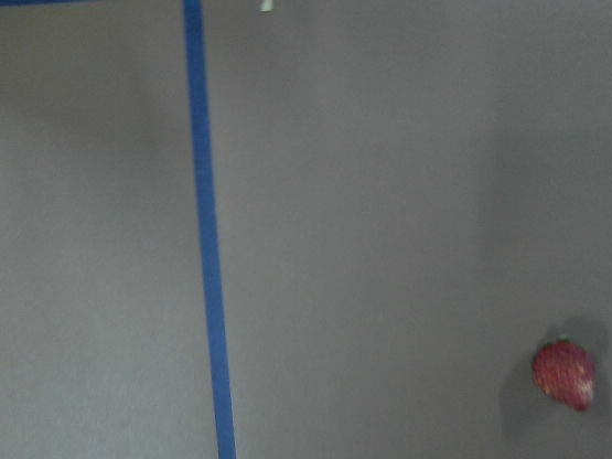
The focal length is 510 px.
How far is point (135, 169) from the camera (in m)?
0.269
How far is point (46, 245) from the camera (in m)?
0.274
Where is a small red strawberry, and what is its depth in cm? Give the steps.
Pixel: (562, 366)
Edges: (552, 398), (582, 348)
Size in pixels = sqrt((582 - 552)**2 + (398 - 348)**2) = 58 px
Actual size ~ 3.0 cm
Depth = focal length * actual size / size in pixels = 510 * 3.0 / 58 = 26.4 cm
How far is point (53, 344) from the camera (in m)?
0.281
